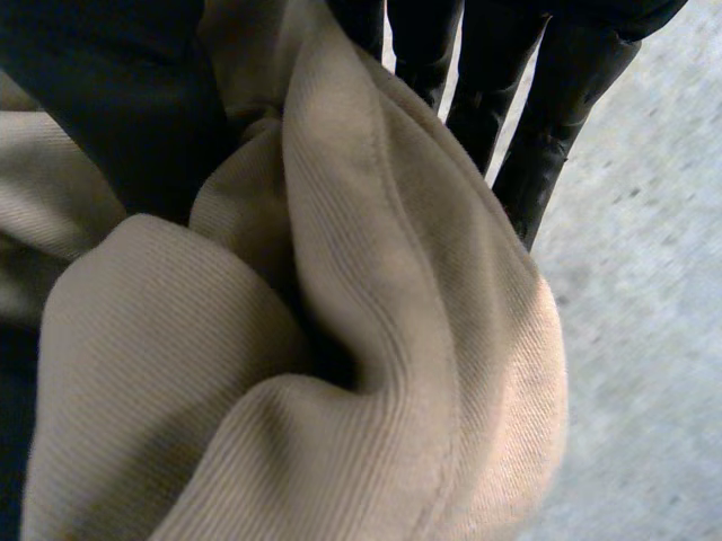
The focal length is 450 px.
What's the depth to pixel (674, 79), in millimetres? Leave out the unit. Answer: 487
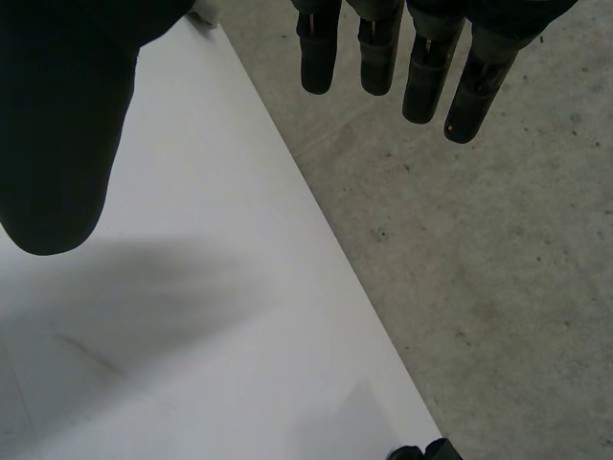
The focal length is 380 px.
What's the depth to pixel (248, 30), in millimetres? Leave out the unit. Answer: 755
